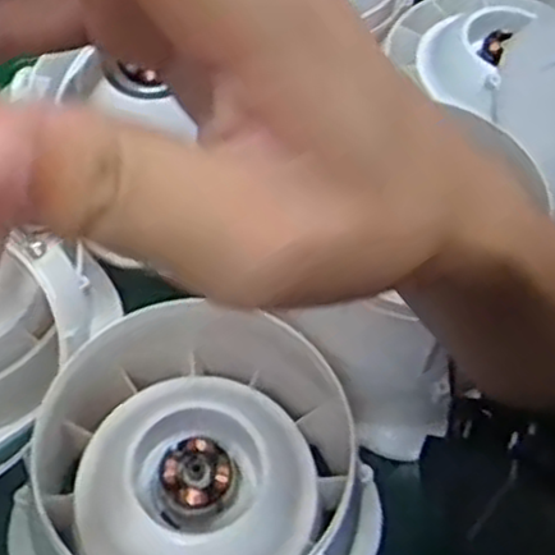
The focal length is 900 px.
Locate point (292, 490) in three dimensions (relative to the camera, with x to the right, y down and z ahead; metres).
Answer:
(0.006, 0.082, 0.357)

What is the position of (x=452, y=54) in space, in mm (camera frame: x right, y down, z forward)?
(93, -119, 473)

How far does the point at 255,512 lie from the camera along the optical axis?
0.346m

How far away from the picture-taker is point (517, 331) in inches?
9.57

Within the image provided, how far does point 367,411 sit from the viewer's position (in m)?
0.428

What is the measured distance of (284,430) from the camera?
374mm

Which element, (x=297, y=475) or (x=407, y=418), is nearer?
(x=297, y=475)

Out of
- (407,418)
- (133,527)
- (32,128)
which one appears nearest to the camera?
(32,128)

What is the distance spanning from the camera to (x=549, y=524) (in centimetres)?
39.9

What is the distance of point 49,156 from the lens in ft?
0.395

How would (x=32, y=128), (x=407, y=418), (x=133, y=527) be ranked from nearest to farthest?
(x=32, y=128) < (x=133, y=527) < (x=407, y=418)

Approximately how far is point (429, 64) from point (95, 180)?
385 mm

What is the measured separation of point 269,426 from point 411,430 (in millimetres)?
90

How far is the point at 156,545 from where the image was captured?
0.338 metres

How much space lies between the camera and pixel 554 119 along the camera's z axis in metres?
0.431

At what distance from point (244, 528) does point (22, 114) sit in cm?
25.6

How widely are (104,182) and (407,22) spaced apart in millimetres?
408

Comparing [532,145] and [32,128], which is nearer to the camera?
[32,128]

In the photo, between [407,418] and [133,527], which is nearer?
[133,527]

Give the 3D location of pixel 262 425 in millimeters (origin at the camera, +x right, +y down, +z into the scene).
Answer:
(-6, 59, 368)

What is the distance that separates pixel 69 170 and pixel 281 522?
251 millimetres

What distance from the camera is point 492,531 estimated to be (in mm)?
406
